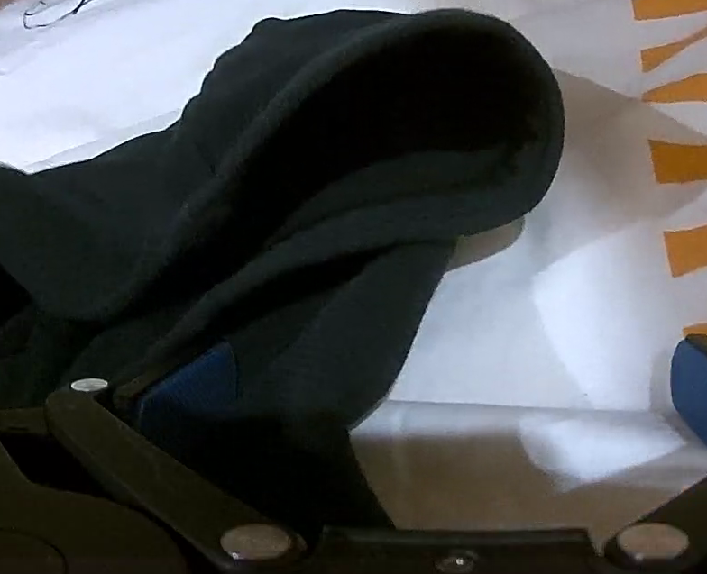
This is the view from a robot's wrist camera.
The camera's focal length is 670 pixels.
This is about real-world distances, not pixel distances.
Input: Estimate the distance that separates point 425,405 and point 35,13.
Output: 56 centimeters
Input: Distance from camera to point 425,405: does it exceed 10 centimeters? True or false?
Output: True
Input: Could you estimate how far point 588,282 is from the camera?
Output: 15 centimeters
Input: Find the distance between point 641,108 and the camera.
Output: 18 centimeters
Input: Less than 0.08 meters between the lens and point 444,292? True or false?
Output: False
